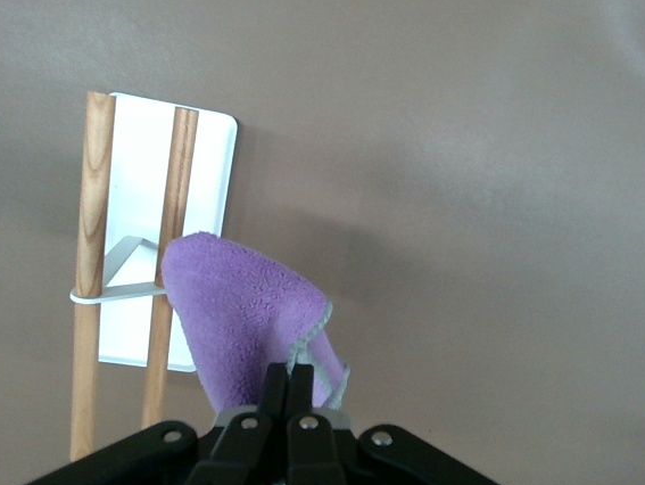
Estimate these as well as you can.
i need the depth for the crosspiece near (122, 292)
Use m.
Roughly 0.275 m.
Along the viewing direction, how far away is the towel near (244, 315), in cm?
It's 17.3 cm away.
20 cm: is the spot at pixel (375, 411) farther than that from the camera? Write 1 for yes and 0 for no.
1
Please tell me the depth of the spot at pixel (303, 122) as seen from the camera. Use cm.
Looks like 37.6 cm.
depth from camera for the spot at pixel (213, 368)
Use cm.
Roughly 16.6 cm.
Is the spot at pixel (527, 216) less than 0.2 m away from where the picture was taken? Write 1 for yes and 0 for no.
0
